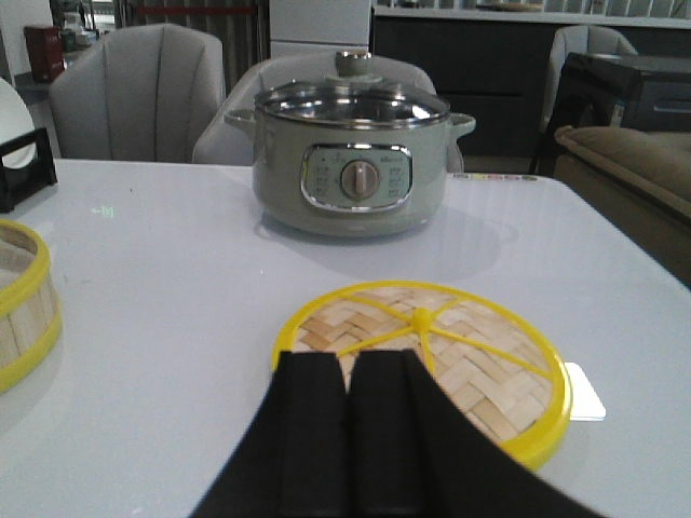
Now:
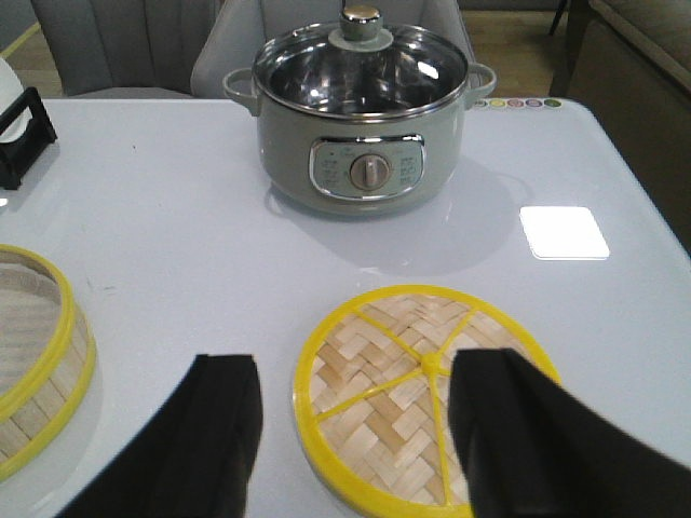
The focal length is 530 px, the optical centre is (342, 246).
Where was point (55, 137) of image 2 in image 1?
[55, 181]
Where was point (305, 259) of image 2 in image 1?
[291, 268]
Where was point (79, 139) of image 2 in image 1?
[78, 184]
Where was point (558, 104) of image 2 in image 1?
[535, 179]
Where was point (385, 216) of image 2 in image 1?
[374, 242]
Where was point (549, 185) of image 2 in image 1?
[532, 227]
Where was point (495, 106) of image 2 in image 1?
[475, 178]
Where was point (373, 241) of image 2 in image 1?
[361, 258]
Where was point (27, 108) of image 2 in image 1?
[34, 144]
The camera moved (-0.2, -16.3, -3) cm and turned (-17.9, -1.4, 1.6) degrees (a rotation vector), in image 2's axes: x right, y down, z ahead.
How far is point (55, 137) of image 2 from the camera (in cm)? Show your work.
Same point in image 1: (55, 181)
Lens distortion: small
Corrected for the turn = (55, 181) rotated by (17.9, 1.4, -1.6) degrees = (42, 11)
Shift in y = 11 − 137 = -126 px
Pixels from centre = 11 − 246 = -235 px
Depth = (focal length × move down − pixels from centre × move ahead) ÷ shift = (530 × (-16.3) − (-235) × (-3)) ÷ (-126) = (-8639 − 705) ÷ (-126) = -9344 ÷ (-126) = 74.2 cm
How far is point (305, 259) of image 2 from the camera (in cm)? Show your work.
Same point in image 1: (291, 268)
Lens distortion: small
Corrected for the turn = (291, 268) rotated by (17.9, 1.4, -1.6) degrees = (301, 100)
Shift in y = 100 − 259 = -159 px
Pixels from centre = 100 − 246 = -146 px
Depth = (focal length × move down − pixels from centre × move ahead) ÷ shift = (530 × (-16.3) − (-146) × (-3)) ÷ (-159) = (-8639 − 438) ÷ (-159) = -9077 ÷ (-159) = 57.1 cm
